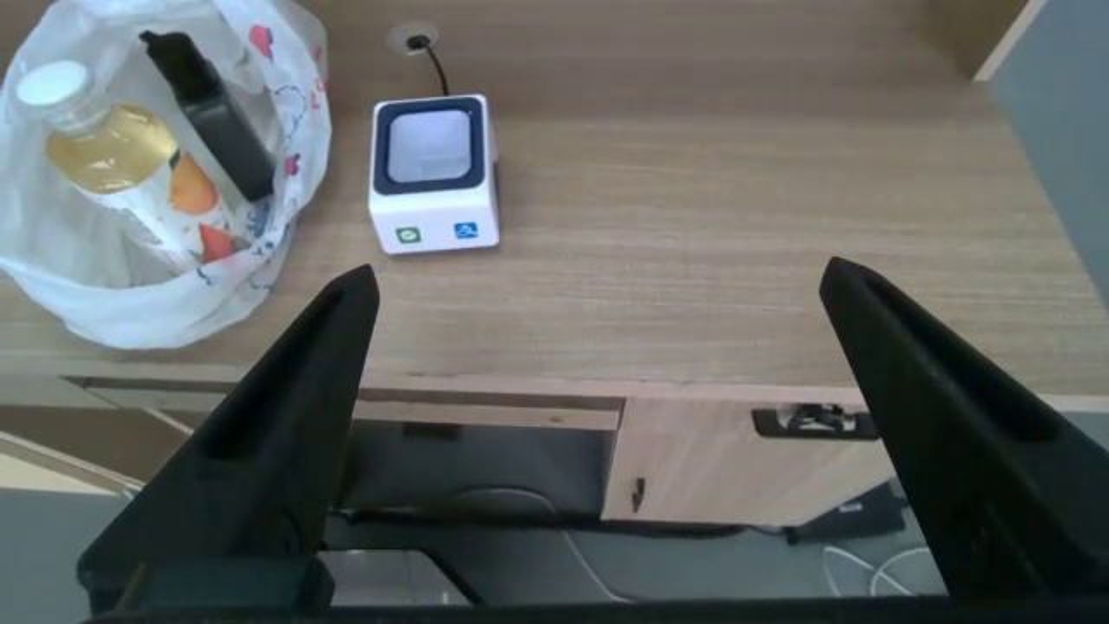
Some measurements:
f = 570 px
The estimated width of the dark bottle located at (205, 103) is 37 mm.
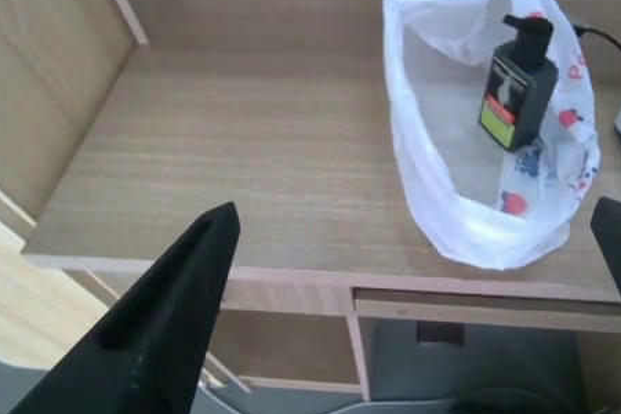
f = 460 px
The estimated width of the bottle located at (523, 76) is 62 mm.
